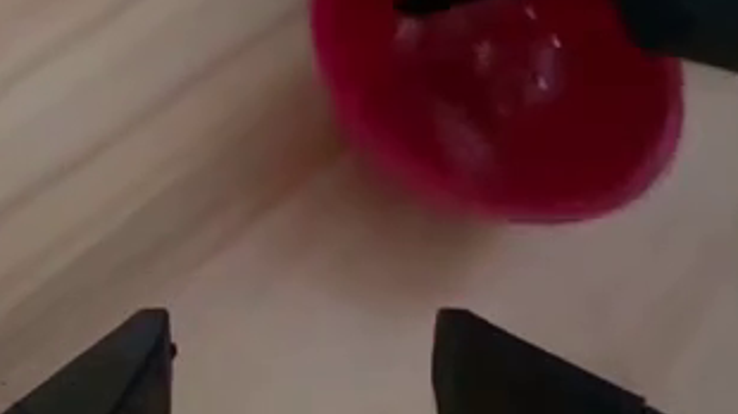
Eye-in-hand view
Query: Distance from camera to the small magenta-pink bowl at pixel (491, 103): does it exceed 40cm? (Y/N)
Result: N
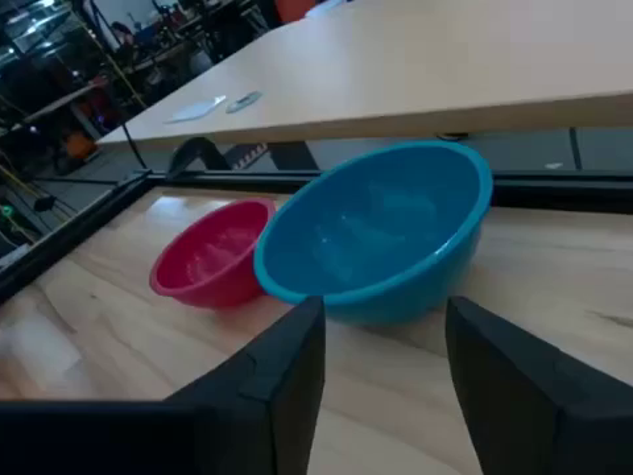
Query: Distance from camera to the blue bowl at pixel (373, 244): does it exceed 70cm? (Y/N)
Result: N
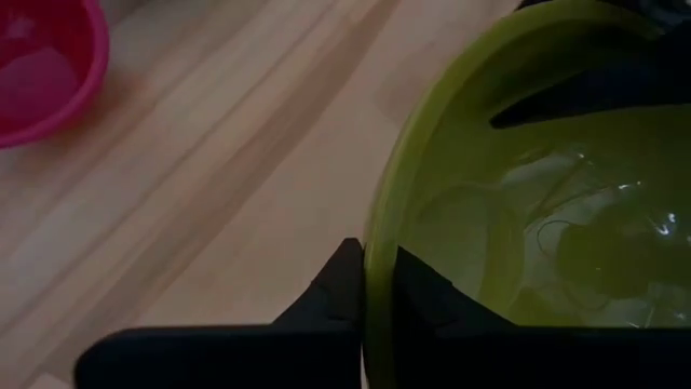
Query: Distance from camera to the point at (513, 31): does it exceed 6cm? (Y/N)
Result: Y
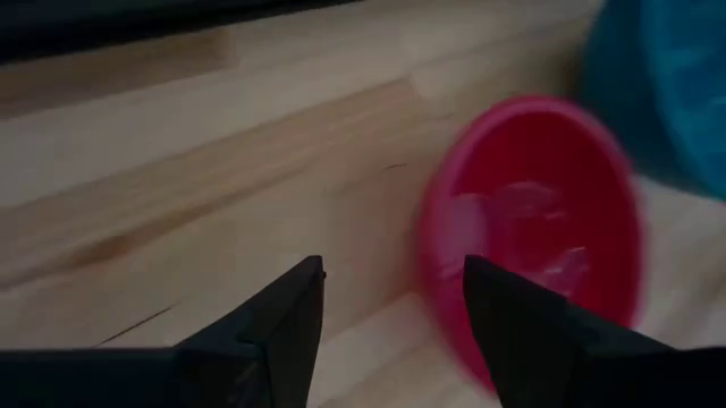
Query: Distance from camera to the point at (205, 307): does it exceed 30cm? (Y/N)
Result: N
